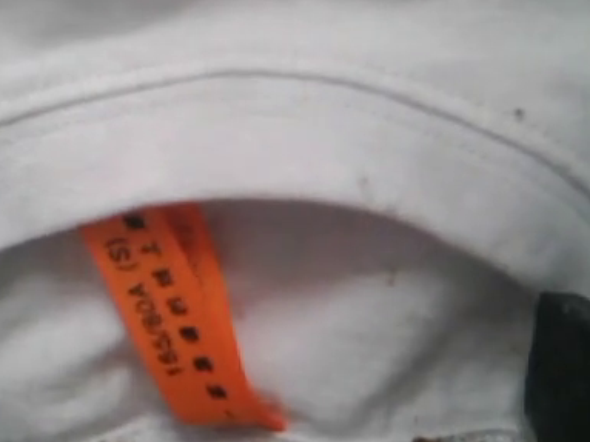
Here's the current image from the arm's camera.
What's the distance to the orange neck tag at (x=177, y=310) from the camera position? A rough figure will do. 5 inches
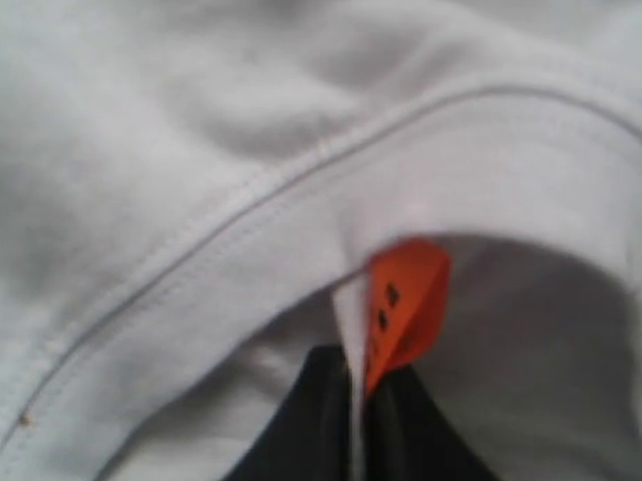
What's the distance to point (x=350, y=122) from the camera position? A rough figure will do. 5 inches
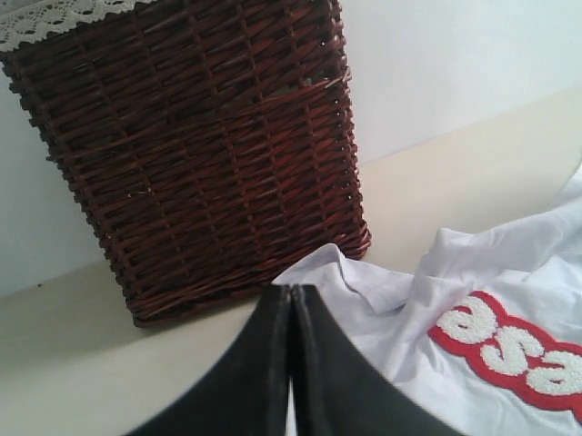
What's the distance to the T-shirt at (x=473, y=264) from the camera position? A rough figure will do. 17 inches
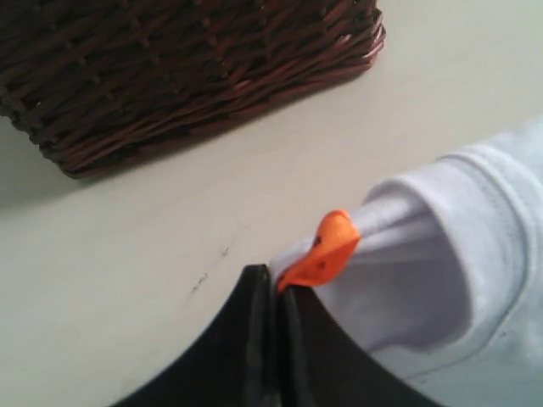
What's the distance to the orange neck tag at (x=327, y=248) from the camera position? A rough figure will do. 4 inches
